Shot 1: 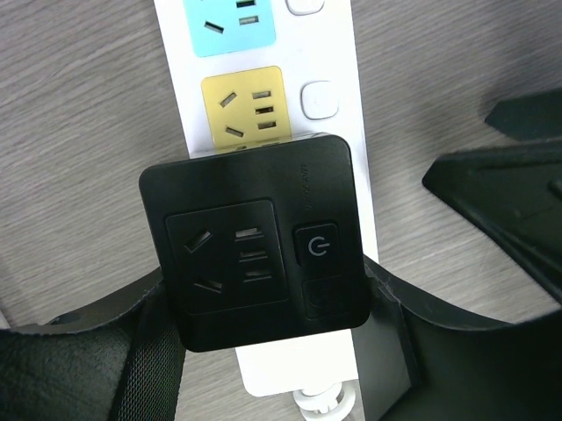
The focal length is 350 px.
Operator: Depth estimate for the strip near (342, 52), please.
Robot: 0.142 meters
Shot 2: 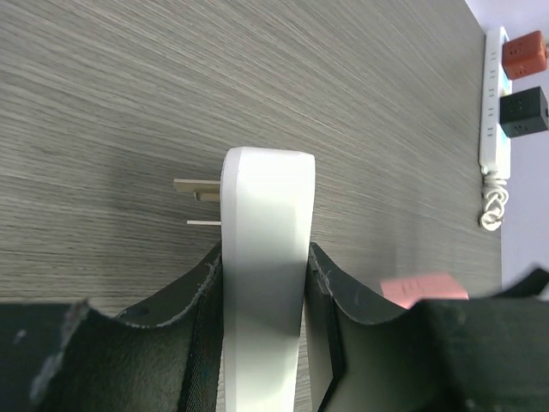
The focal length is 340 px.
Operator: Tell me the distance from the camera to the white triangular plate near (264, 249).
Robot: 0.116 meters
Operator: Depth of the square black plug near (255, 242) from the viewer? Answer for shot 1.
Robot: 0.098 meters
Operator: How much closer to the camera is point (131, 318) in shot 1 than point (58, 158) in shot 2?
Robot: 0.082 meters
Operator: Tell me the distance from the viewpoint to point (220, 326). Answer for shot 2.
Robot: 0.117 meters
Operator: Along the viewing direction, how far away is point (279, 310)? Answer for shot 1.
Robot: 0.103 meters
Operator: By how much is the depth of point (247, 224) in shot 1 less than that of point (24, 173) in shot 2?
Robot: 0.054 meters
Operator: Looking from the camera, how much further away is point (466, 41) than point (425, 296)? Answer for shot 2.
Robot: 0.320 meters
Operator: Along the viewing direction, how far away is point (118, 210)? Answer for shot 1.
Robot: 0.184 meters
